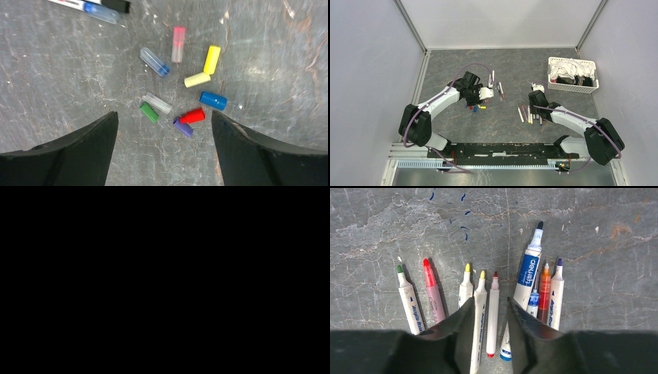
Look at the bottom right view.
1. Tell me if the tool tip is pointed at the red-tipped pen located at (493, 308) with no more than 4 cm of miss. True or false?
true
